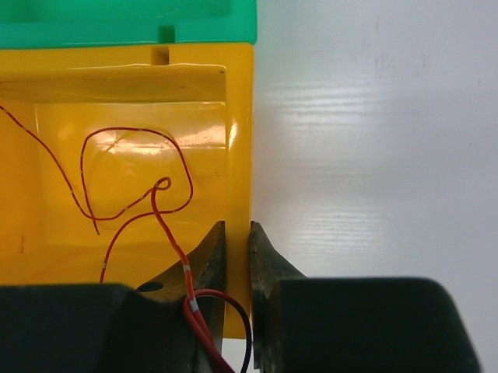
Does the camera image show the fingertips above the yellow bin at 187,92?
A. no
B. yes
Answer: A
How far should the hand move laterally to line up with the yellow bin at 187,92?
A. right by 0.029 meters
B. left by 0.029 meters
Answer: B
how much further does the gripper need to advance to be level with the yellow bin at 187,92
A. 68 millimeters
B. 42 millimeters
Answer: A
